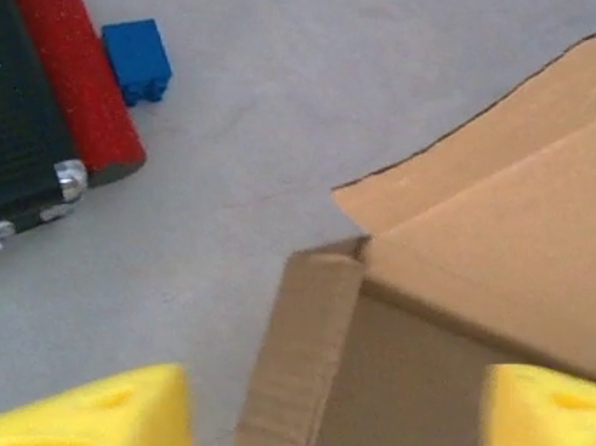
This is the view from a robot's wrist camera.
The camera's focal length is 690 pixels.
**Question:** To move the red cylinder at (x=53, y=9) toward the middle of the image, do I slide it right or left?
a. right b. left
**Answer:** a. right

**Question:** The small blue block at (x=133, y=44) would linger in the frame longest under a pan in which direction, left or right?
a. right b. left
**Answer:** b. left

